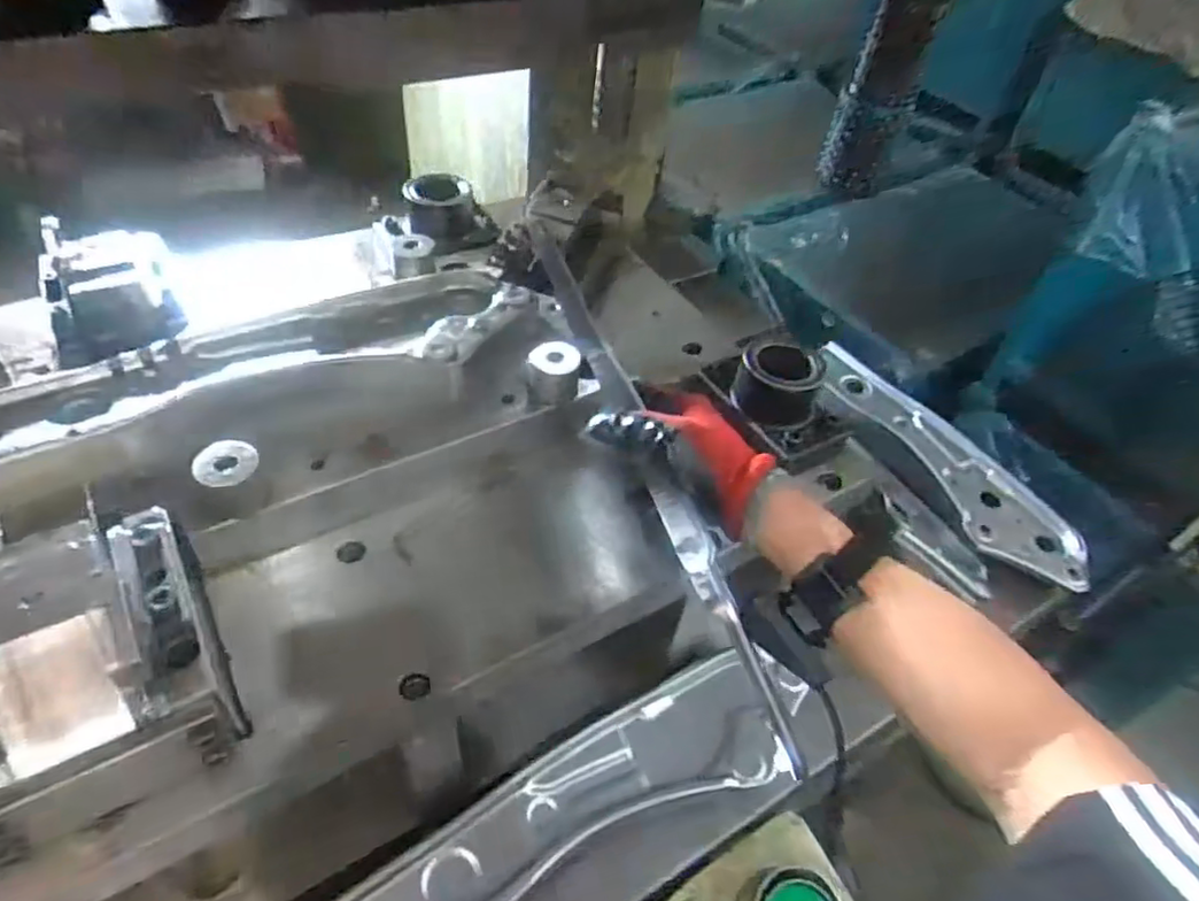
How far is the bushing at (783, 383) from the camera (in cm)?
64.4
